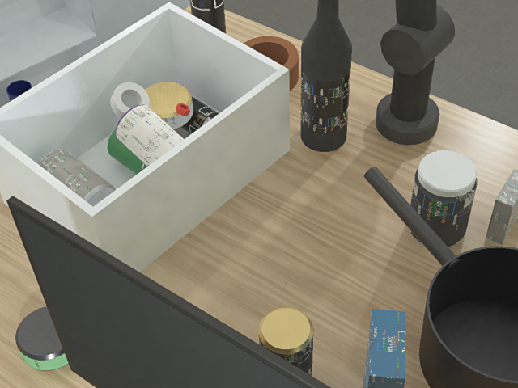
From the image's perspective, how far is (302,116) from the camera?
137.0 cm

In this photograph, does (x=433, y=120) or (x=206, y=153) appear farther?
(x=433, y=120)

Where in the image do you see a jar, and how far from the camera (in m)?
(445, 194), 1.167 m

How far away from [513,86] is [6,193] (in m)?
1.917

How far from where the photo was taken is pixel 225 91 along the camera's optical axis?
4.626ft

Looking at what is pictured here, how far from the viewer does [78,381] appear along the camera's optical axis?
112.7 cm

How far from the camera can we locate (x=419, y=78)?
1.315m

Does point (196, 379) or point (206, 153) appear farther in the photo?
point (206, 153)

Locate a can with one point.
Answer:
(289, 336)

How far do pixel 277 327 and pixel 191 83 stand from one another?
581 millimetres

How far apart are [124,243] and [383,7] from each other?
211.1 centimetres

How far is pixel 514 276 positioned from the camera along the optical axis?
44.92 inches

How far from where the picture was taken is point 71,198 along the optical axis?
1114 millimetres

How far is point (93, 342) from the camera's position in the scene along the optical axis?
3.023 ft

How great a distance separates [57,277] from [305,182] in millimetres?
572

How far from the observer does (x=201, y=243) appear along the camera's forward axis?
127.5 centimetres

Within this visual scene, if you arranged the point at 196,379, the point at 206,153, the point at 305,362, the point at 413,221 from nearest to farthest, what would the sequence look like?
the point at 196,379 → the point at 305,362 → the point at 413,221 → the point at 206,153

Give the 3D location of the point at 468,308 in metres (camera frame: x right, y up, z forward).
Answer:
(0.288, -0.157, 1.179)

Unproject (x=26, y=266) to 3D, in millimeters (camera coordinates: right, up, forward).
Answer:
(-341, -106, 1257)
